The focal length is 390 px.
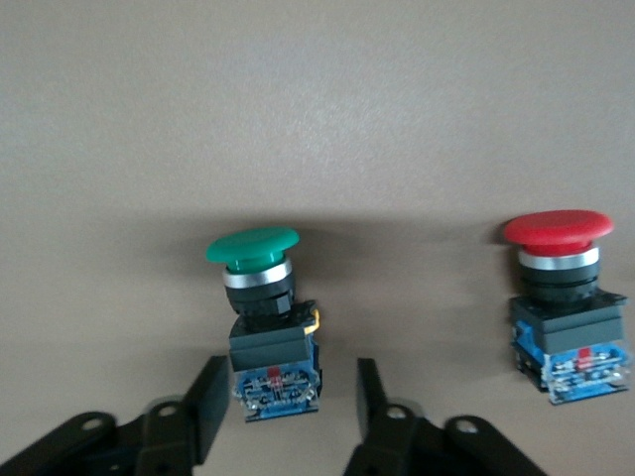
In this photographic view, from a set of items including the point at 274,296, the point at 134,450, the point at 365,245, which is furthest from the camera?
the point at 365,245

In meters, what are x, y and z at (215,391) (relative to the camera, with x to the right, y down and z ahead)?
(-0.038, 0.056, 0.141)

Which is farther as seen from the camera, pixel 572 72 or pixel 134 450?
pixel 572 72

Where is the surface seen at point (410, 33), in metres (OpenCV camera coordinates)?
(0.039, -0.090, 0.166)

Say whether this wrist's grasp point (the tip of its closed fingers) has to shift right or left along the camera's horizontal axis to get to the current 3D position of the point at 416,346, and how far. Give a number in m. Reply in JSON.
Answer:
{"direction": "right", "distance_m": 0.058}

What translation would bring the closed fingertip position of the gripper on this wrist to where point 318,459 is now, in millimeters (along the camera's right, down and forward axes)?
(10, 54, 33)

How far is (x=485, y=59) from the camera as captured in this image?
0.168 m

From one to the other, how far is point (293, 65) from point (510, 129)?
101 mm

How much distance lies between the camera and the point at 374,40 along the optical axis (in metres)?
0.167

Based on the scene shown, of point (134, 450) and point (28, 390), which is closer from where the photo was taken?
point (134, 450)

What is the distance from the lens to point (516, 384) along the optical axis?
0.190m

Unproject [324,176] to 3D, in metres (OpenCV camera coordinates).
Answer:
(0.002, -0.029, 0.175)

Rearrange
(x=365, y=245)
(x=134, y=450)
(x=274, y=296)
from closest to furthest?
(x=134, y=450) < (x=274, y=296) < (x=365, y=245)

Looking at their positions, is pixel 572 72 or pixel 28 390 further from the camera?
pixel 28 390

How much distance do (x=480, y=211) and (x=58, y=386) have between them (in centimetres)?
22.4

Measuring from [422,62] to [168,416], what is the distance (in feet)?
0.549

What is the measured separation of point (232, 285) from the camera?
0.516ft

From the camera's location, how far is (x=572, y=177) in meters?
0.175

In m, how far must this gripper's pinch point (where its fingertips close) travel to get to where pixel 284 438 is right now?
0.053

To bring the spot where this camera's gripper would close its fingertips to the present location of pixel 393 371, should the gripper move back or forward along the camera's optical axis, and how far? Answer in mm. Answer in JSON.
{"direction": "forward", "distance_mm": 25}

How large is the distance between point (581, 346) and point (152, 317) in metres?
0.192

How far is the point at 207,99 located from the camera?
0.171m

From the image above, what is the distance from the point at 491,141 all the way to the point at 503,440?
0.125 meters

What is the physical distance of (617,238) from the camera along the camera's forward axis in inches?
7.05

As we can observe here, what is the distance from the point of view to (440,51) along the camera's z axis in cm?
16.7

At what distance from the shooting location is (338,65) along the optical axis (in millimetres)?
168
